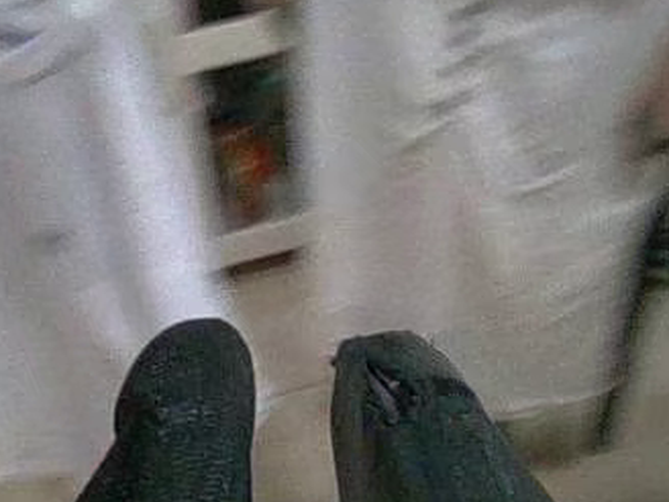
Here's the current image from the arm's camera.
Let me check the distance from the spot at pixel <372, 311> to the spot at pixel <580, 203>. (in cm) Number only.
23.0
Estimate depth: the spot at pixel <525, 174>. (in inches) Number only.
27.8
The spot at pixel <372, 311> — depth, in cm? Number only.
82.7
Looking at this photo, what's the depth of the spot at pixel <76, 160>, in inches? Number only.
19.9
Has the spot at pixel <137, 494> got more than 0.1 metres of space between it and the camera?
no
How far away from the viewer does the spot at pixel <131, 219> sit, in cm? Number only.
50.7
